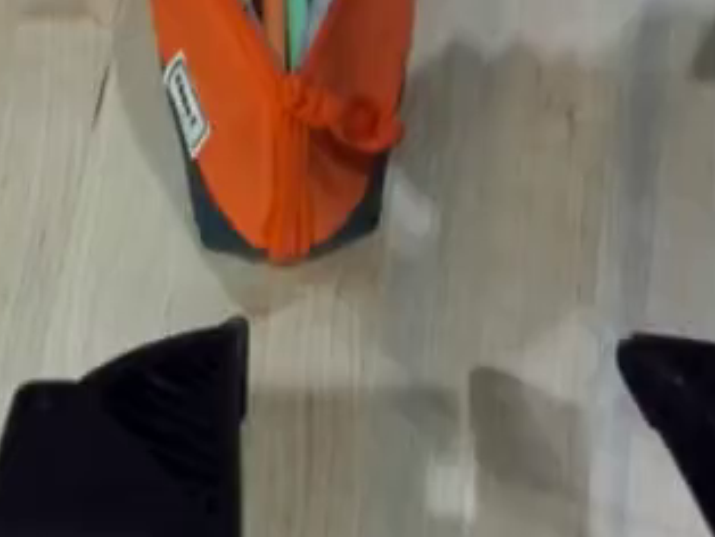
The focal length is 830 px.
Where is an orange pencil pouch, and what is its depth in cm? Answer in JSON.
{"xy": [288, 130], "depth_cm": 28.2}
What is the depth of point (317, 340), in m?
0.353
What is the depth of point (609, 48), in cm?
37.9
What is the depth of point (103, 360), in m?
0.352
